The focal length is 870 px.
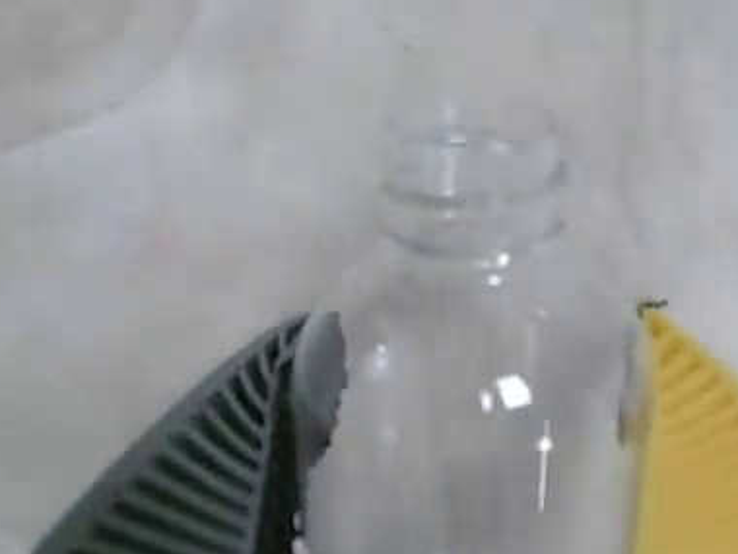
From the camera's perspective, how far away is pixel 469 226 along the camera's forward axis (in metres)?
0.129

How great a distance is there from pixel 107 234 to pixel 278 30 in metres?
0.041

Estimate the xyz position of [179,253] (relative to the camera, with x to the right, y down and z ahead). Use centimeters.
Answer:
(-2.9, -0.4, 13.9)

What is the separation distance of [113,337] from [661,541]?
0.295 feet

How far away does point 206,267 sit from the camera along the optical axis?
0.140 meters

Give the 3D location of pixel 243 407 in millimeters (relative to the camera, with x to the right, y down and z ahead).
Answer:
(-15, 16, 109)

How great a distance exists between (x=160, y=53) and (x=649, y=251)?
8.1cm

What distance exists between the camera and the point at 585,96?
12.9cm

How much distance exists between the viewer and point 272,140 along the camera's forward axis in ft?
0.439

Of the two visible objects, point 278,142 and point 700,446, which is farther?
point 278,142

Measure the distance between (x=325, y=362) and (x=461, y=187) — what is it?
0.032 meters

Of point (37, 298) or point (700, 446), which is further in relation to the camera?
point (37, 298)

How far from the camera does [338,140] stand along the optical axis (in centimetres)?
13.3

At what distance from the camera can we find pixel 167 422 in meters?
0.105

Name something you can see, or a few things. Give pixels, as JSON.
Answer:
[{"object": "open bottle", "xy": [467, 514]}]

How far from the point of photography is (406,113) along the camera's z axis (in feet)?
0.430

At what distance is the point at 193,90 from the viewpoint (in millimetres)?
133
